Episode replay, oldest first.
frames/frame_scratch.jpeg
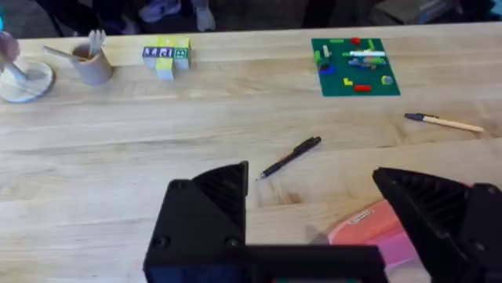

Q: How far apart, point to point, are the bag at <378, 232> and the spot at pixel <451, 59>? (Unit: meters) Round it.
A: 0.50 m
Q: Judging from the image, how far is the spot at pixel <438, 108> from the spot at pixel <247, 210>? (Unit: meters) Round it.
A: 0.44 m
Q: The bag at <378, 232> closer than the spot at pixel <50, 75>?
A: yep
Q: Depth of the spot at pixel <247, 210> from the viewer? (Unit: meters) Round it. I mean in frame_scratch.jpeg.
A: 0.46 m
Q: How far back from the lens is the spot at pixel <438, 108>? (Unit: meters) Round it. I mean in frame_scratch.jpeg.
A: 0.57 m
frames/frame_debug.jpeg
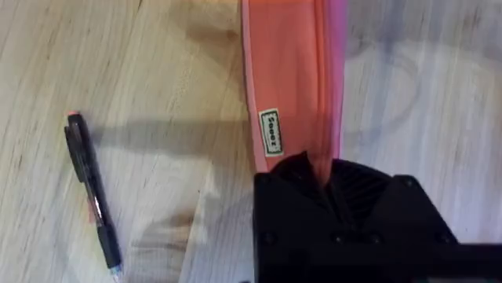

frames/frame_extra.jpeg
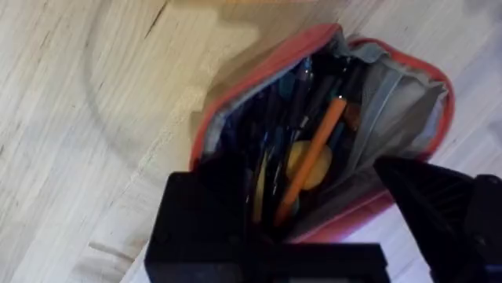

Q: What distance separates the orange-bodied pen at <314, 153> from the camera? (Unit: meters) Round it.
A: 0.21 m
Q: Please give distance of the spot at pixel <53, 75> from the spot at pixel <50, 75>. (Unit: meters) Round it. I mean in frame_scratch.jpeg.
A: 0.01 m
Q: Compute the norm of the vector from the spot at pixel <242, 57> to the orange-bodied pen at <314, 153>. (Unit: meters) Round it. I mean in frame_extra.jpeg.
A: 0.10 m
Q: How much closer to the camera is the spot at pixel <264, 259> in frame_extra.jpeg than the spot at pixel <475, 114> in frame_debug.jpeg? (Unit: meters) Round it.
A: 0.20 m
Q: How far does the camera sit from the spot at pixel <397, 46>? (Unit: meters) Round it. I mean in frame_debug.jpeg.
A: 0.30 m
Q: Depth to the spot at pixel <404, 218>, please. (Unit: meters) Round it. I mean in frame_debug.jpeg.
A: 0.11 m
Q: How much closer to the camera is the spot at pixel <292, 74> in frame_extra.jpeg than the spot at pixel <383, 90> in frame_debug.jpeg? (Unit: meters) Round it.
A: 0.08 m
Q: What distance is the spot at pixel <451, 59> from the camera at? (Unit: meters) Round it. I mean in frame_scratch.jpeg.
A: 0.63 m
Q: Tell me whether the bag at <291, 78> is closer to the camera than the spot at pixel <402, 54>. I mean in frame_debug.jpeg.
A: yep
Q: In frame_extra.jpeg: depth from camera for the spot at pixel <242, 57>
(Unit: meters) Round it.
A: 0.23 m
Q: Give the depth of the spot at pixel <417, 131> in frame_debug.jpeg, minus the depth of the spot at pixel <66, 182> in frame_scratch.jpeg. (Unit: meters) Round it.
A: -0.18 m
